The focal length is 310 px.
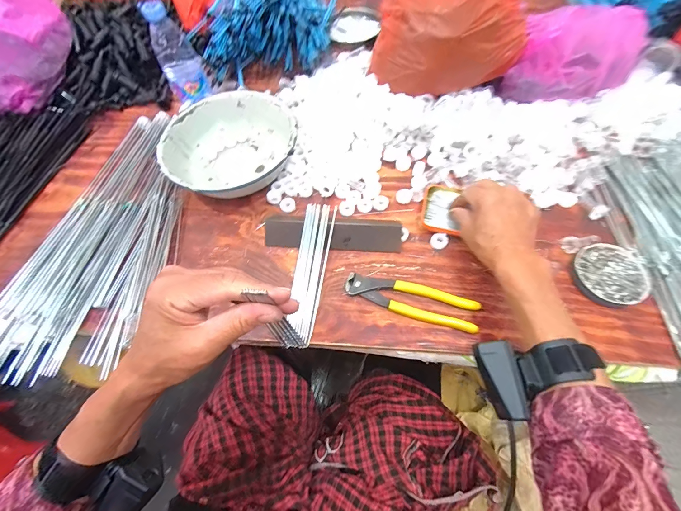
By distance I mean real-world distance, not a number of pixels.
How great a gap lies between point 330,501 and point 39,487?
0.322 m

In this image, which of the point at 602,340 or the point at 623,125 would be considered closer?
the point at 602,340

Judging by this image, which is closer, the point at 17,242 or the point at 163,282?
the point at 163,282

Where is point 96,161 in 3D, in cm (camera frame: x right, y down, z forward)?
(-44.9, -17.4, 56.5)

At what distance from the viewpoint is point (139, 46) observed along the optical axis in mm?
628

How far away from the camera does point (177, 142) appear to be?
0.504 metres

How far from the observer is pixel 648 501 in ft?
0.650

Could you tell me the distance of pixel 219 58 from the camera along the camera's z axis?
60.5 centimetres

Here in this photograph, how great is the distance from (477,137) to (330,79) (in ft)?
0.944

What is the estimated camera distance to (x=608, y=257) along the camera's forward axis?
1.310 feet

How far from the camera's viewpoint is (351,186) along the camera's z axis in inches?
19.04

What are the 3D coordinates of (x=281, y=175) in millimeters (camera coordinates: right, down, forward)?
(-96, -129, 495)

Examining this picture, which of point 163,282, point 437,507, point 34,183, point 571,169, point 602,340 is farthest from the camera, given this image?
point 34,183

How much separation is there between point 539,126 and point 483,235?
287 millimetres

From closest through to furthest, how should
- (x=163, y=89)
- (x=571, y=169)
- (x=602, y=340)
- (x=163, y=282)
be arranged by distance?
(x=163, y=282) < (x=602, y=340) < (x=571, y=169) < (x=163, y=89)

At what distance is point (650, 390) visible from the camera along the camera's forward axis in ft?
2.313

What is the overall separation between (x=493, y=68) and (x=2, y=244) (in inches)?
32.21

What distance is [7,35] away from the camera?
52.7 cm

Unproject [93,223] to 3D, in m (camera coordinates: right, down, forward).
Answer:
(-0.368, -0.048, 0.458)

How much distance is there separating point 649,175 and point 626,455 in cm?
44.0

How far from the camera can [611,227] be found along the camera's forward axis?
1.417 feet

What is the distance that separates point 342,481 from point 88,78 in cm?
84.9

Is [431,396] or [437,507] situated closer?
[437,507]
